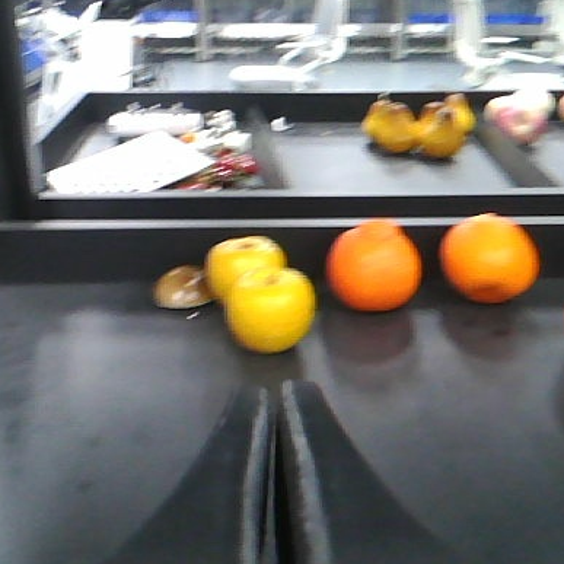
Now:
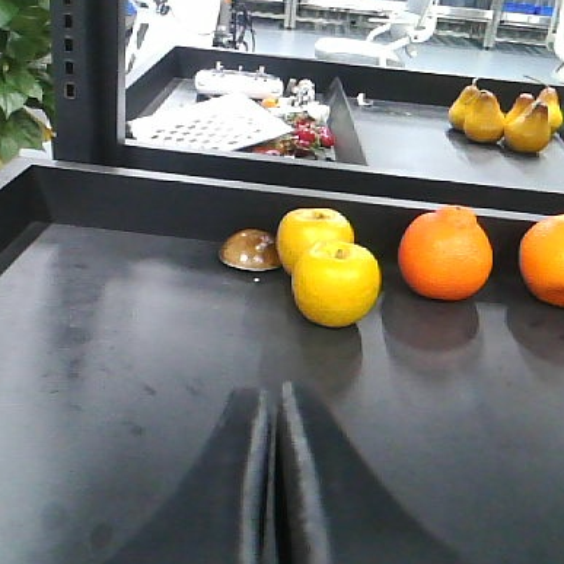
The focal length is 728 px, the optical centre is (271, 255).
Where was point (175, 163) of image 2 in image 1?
[97, 210]
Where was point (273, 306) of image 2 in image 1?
[211, 341]
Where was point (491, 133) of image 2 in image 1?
[405, 144]
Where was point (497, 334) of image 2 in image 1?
[433, 338]
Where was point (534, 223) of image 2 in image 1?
[452, 227]
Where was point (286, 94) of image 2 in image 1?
[205, 126]
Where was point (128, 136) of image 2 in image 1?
[47, 188]
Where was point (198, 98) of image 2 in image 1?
[117, 141]
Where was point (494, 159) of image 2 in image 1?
[411, 168]
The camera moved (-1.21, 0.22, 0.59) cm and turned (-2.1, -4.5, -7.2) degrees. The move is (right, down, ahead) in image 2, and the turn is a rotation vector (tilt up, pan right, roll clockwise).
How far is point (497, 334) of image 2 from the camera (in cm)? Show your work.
Match in image 1: (433, 338)
Lens distortion: small
Corrected for the turn = (433, 338) rotated by (2.1, 4.5, 7.2) degrees = (483, 336)
Parallax in x = 483 - 497 = -14 px
Pixels from centre = 483 - 271 = 212 px
Depth = (focal length * move right - pixels from centre * move ahead) / parallax = (728 * (-1.21) - 212 * 0.59) / (-14) = (-880.88 - 125.08) / (-14) = -1005.96 / (-14) = 71.9 cm
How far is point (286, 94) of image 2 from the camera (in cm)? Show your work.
Match in image 1: (205, 126)
Lens distortion: small
Corrected for the turn = (205, 126) rotated by (2.1, 4.5, 7.2) degrees = (280, 95)
Parallax in x = 280 - 286 = -6 px, too small to triangulate
Estimated depth ≈ 145.9 cm
